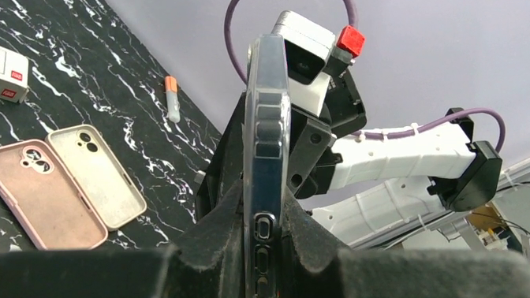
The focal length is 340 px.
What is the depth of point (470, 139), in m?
0.446
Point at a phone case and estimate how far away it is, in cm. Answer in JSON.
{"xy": [26, 172], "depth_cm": 38.6}
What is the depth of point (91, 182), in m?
0.448
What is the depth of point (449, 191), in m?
0.457
